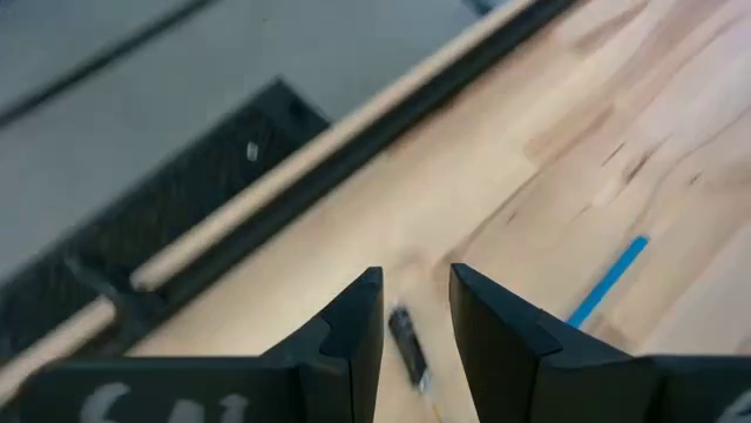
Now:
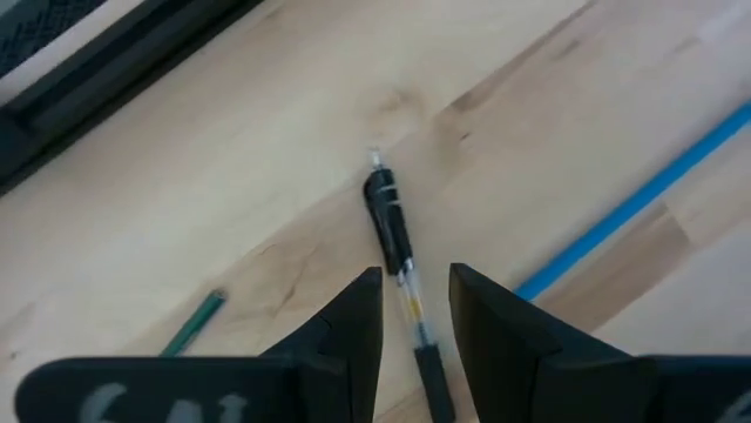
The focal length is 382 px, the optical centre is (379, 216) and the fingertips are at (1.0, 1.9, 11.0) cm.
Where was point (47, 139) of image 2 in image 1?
[177, 302]
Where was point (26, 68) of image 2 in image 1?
[167, 261]
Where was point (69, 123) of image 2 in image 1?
[191, 292]
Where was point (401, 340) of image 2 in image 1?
out of view
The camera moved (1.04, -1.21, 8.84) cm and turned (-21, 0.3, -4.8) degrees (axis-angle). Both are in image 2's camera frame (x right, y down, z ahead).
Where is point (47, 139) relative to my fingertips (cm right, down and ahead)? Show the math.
Match in image 1: (177, 302)
Lens distortion: small
Corrected for the turn = (177, 302) rotated by (21, -0.3, 4.8) degrees = (175, 143)
Shift in x = 175 - 47 = 128 px
Pixels from centre = 175 - 379 = -204 px
Depth = (focal length * move right - pixels from centre * move ahead) / shift = (382 * 1.04 - (-204) * 8.84) / 128 = (397.28 - (-1803.36)) / 128 = 2200.64 / 128 = 17.2 cm
Right of the camera: about -15.2 cm
Down from the camera: about -3.5 cm
From the fingertips = (right, down, depth) - fingertips = (-15.2, -3.5, 17.2) - (1.0, 1.9, 11.0) = (-16.2, -5.4, 6.2) cm
Is that point where the fingertips would close? no
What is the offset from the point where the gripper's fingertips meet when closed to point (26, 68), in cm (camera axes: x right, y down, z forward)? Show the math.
Match in image 1: (167, 261)
Lens distortion: small
Corrected for the turn = (167, 261) rotated by (21, -0.3, 4.8) degrees = (160, 100)
Shift in x = 160 - 26 = 134 px
Pixels from centre = 160 - 379 = -219 px
Depth = (focal length * move right - pixels from centre * move ahead) / shift = (382 * 1.04 - (-219) * 8.84) / 134 = (397.28 - (-1935.96)) / 134 = 2333.24 / 134 = 17.4 cm
Right of the camera: about -16.3 cm
Down from the camera: about -6.8 cm
From the fingertips = (right, down, depth) - fingertips = (-16.3, -6.8, 17.4) - (1.0, 1.9, 11.0) = (-17.3, -8.7, 6.4) cm
Is that point where the fingertips would close? no
